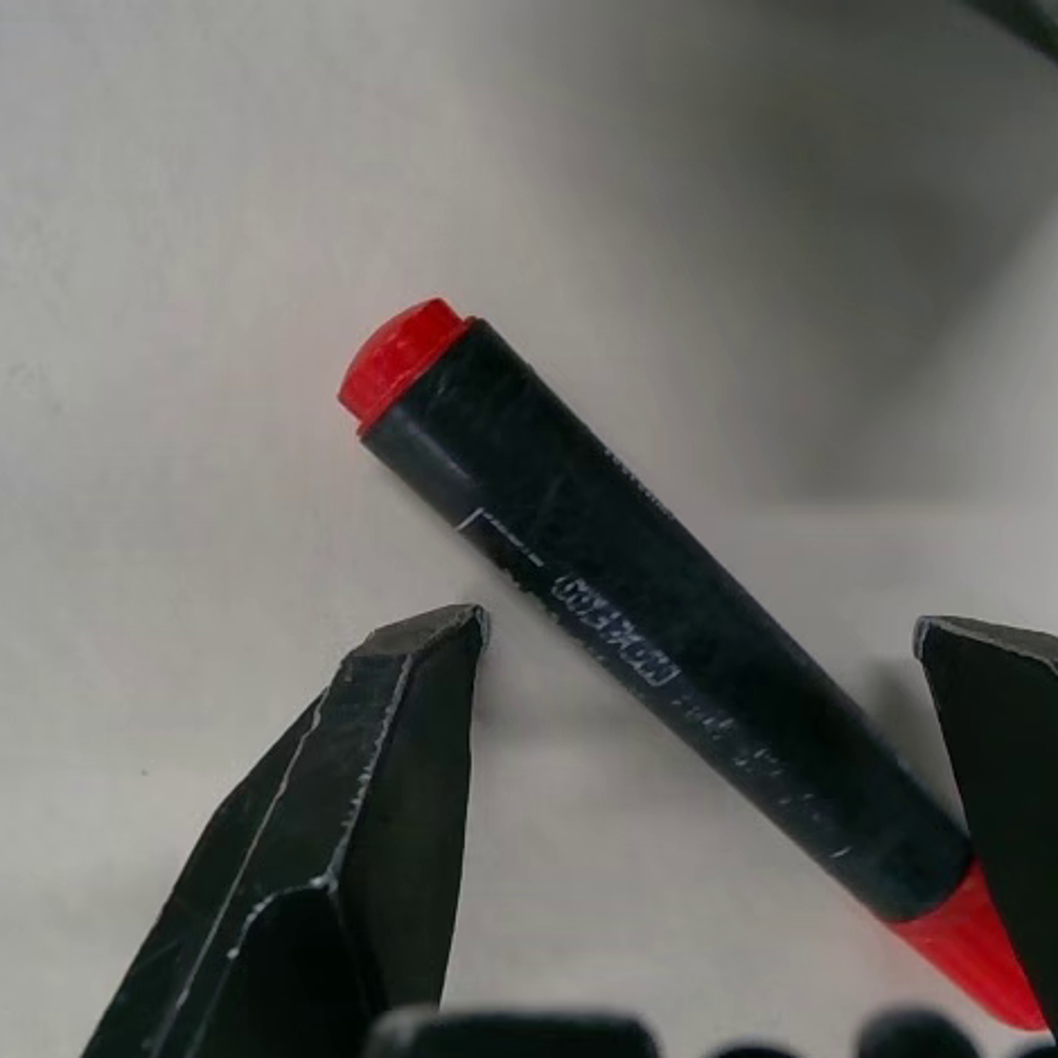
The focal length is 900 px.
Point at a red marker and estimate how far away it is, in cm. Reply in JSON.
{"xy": [668, 635], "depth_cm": 9.8}
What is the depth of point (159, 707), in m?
0.095
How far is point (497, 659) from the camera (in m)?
0.106
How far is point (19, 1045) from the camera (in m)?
0.090
